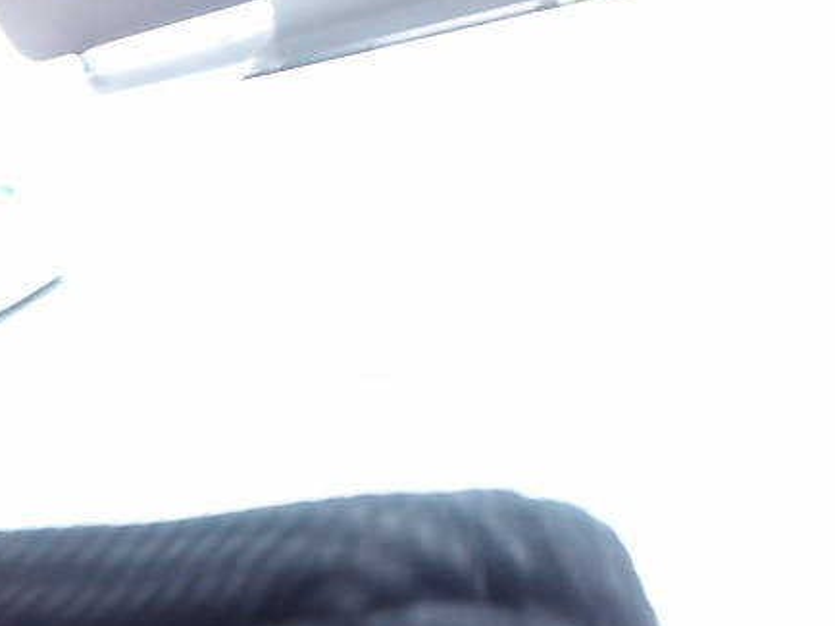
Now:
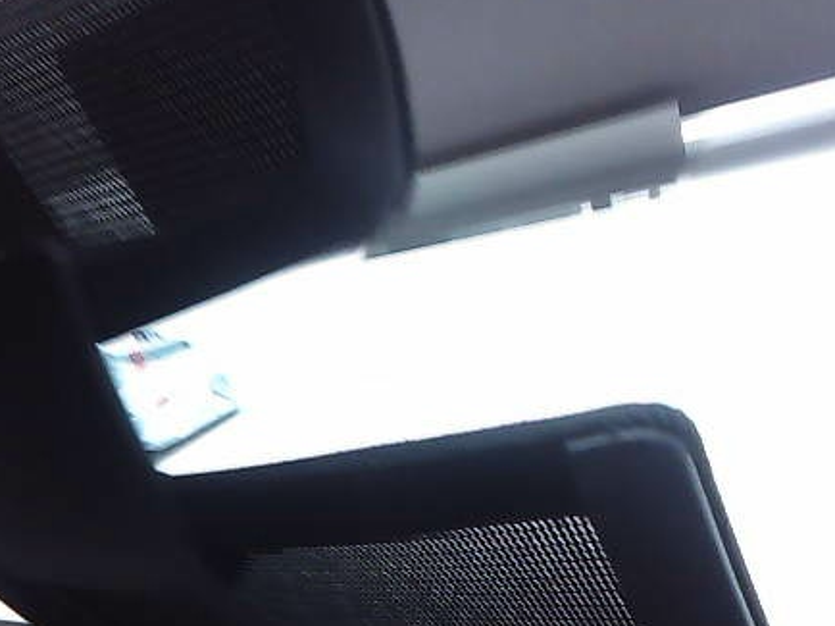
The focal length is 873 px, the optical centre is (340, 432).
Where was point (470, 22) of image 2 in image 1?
out of view
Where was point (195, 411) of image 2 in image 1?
[9, 280]
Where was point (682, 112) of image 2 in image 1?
out of view
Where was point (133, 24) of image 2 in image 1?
out of view
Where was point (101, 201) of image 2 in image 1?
out of view
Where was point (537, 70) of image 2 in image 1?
out of view
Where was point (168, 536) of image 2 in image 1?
out of view
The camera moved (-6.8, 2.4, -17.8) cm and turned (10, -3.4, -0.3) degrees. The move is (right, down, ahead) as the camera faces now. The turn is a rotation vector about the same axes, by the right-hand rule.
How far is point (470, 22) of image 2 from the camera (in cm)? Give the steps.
In image 1: out of view, so can't triangulate
Depth by eye ≈ 94.1 cm
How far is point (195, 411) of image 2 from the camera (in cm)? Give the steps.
In image 1: (9, 280)
Lens distortion: small
Corrected for the turn = (9, 280) rotated by (-10, 3.4, 0.3) degrees = (72, 434)
Disparity in x = 72 - 195 = -123 px
Pixels from centre = 72 - 340 = -268 px
Depth = (focal length · move right - pixels from centre · move ahead) / disparity = (873 · (-6.8) - (-268) · (-17.8)) / (-123) = (-5936.4 - 4770.4) / (-123) = -10706.8 / (-123) = 87.0 cm
